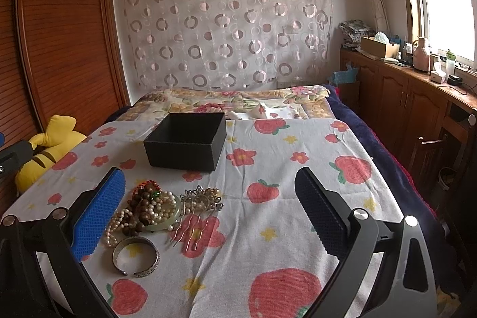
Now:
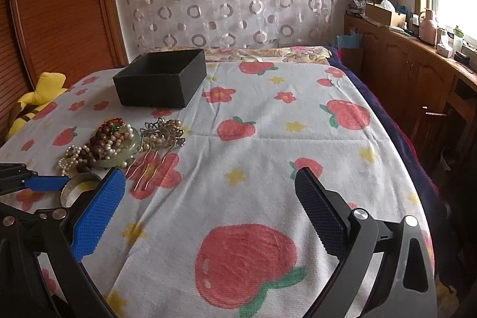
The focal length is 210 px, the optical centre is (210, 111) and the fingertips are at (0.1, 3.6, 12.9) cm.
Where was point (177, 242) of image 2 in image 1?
[232, 289]
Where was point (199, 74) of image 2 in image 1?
[222, 138]
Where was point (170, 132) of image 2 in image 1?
[209, 199]
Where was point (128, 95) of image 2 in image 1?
[158, 158]
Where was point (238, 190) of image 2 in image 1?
[272, 245]
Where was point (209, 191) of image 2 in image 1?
[250, 247]
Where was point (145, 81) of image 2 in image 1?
[177, 147]
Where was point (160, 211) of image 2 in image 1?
[213, 267]
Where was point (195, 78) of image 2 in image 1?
[220, 143]
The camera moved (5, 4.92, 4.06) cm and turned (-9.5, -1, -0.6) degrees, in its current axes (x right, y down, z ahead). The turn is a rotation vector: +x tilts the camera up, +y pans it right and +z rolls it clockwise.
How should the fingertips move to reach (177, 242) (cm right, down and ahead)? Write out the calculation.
Match in image 1: (232, 289)
Lens distortion: too large to triangulate
Depth ≈ 14.4 cm
Right of the camera ≈ -2.6 cm
Down from the camera ≈ 10.6 cm
Offset = (right, down, depth) - fingertips = (-2.6, 10.6, 14.4) - (0.1, 3.6, 12.9) = (-2.7, 7.0, 1.5) cm
Between the fingers? no
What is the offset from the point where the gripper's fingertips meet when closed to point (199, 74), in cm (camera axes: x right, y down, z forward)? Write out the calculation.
Match in image 1: (222, 138)
Lens distortion: small
Corrected for the turn = (222, 138) rotated by (9.5, 1, 0.6) degrees = (225, 103)
Shift in y = 103 - 74 = 29 px
Pixels from centre = 103 - 111 = -8 px
Depth = (focal length · move down - pixels from centre · move ahead) / shift = (210 · 4.92 - (-8) · 4.06) / 29 = (1033.2 - (-32.48)) / 29 = 1065.68 / 29 = 36.7 cm
Right of the camera = (x - centre x) · depth / focal length = (199 - 210) · 36.7 / 210 = -1.9 cm
Down from the camera = (y - centre y) · depth / focal length = (74 - 111) · 36.7 / 210 = -6.5 cm
Offset = (right, down, depth) - fingertips = (-1.9, -6.5, 36.7) - (0.1, 3.6, 12.9) = (-2.0, -10.1, 23.8) cm
Between the fingers? no
